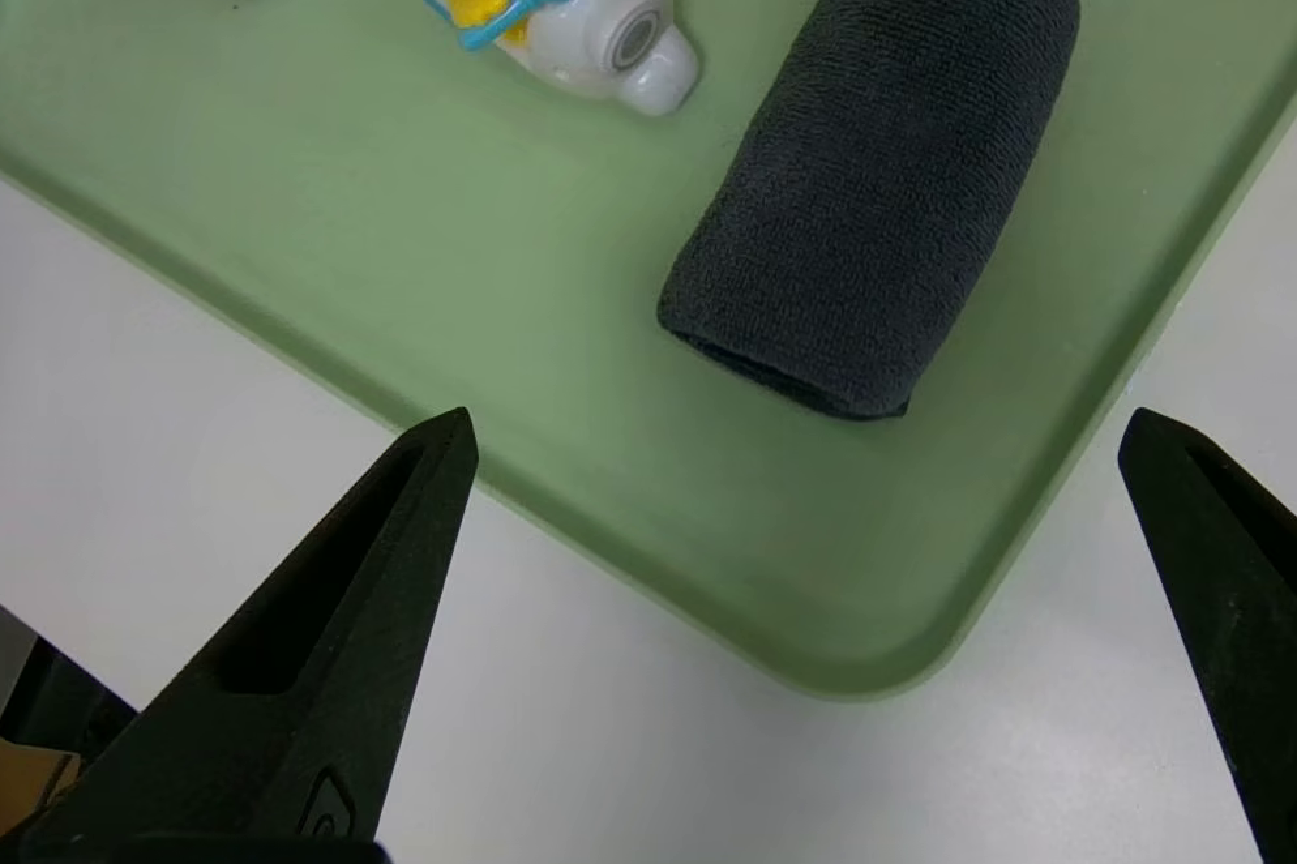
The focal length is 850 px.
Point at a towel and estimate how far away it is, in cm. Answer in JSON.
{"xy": [870, 195], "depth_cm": 17.9}
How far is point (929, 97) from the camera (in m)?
0.177
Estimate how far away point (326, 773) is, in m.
0.075
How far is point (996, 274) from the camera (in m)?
0.223
